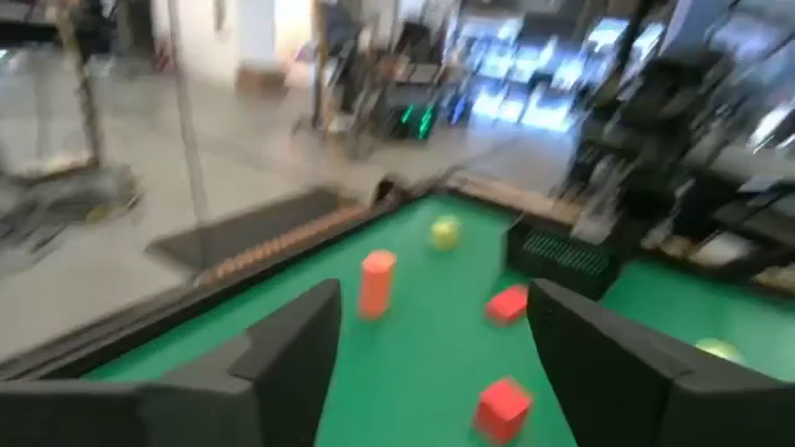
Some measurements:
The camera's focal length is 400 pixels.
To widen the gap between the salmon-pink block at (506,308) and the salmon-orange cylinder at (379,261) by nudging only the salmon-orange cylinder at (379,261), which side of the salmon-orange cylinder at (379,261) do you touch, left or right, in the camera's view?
Right.
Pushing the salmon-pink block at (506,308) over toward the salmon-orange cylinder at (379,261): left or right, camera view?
Left.
